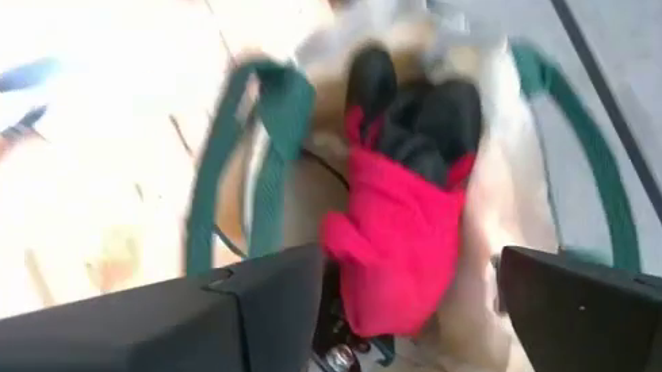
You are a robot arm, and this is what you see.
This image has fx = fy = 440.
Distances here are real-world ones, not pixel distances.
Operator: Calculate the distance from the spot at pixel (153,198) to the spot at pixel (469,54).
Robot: about 20.1 centimetres
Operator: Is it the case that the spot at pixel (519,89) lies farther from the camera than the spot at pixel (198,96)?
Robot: no
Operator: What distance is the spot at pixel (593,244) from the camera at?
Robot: about 143.4 centimetres
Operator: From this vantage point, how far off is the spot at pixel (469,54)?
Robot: about 18.9 centimetres
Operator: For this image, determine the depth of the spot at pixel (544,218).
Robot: about 19.0 centimetres
